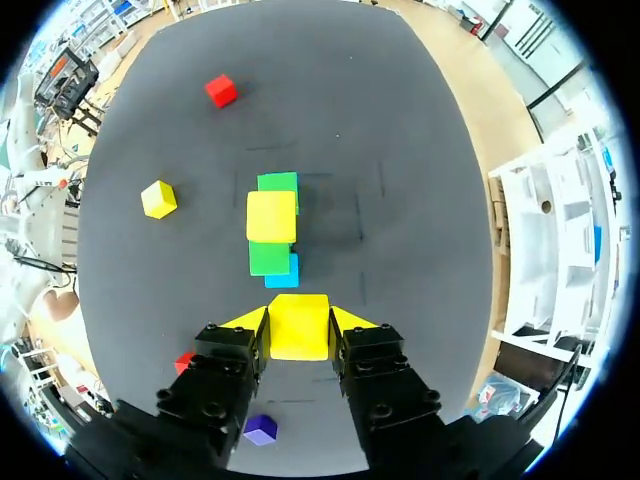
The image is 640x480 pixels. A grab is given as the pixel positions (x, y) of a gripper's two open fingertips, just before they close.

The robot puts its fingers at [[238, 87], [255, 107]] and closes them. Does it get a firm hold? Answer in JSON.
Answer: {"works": false, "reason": "finger_hits_object"}

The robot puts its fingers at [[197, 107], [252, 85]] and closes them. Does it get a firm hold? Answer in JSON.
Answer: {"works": true}

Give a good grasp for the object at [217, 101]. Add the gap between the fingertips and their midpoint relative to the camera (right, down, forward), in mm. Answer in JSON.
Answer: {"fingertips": [[206, 105], [240, 85]], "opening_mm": 53, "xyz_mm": [-112, -186, 223]}

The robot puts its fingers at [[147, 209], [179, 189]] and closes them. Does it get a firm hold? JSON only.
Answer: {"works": true}

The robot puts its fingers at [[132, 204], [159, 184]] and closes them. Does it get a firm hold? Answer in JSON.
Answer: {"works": false, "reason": "slips"}

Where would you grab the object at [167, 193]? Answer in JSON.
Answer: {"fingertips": [[142, 218], [187, 187]]}

